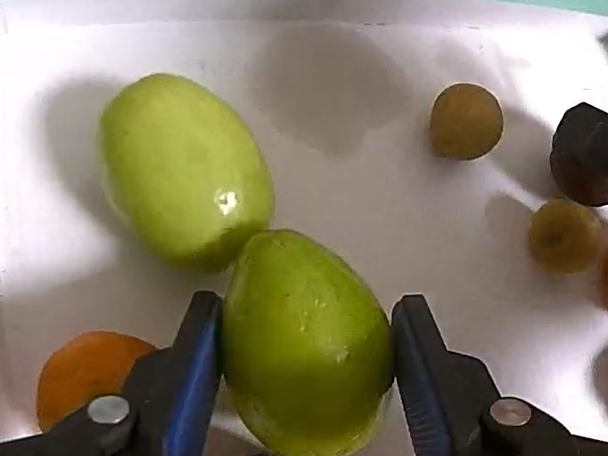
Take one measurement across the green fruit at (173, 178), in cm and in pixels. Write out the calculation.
True span ≈ 3.6 cm
Edge pixels: (129, 222), (237, 115)
Span in pixels = √((237 − 129)² + (222 − 115)²) = 152 px
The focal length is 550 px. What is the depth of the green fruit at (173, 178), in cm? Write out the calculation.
Distance from the camera = focal length × true span / span in pixels = 550 × 3.6 / 152 = 13.0 cm
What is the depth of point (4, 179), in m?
0.136
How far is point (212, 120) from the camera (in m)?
0.126
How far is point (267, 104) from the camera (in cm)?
17.2
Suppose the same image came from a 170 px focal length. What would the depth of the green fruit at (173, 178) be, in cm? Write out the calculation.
Distance from the camera = focal length × true span / span in pixels = 170 × 3.6 / 152 = 4.0 cm
